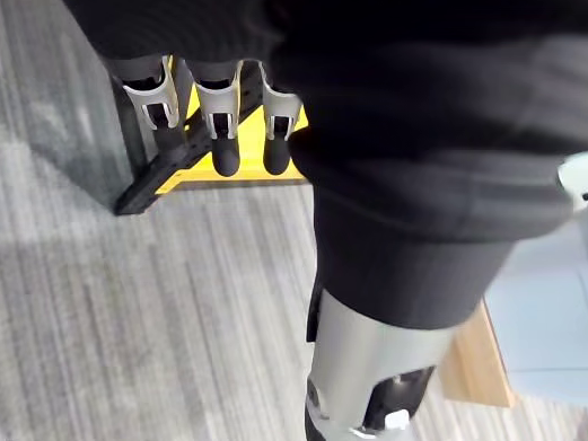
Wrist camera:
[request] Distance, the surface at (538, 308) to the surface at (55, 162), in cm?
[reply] 118.7 cm
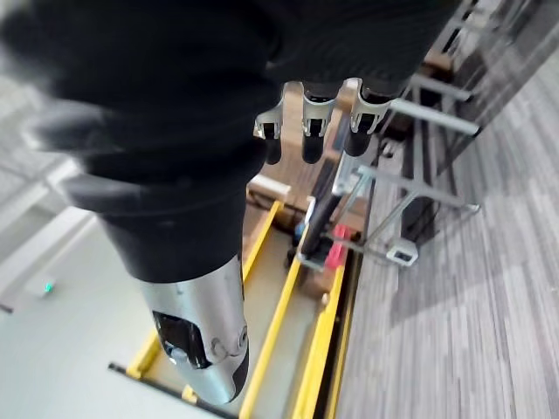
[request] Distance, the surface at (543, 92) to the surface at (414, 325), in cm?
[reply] 111.8 cm
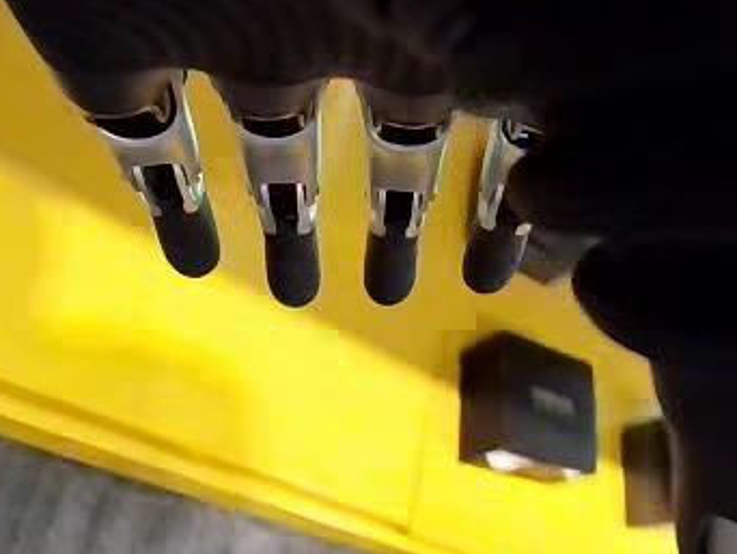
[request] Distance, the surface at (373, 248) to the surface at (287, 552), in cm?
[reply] 50.5 cm
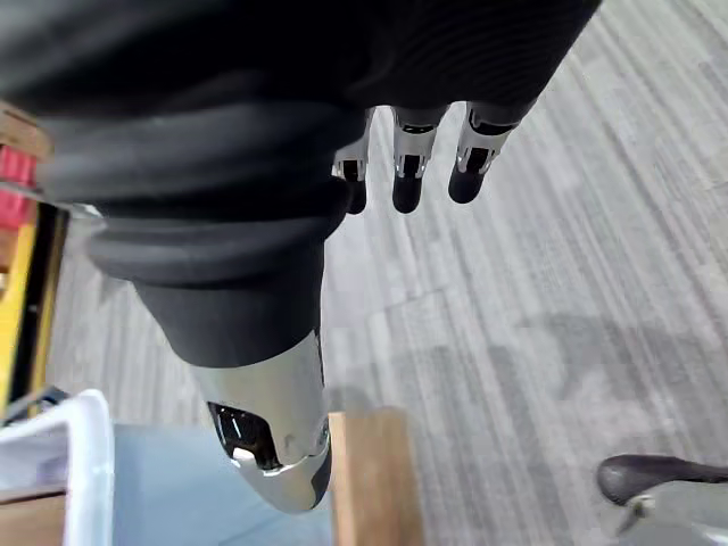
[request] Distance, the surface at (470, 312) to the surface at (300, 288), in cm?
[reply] 61.1 cm
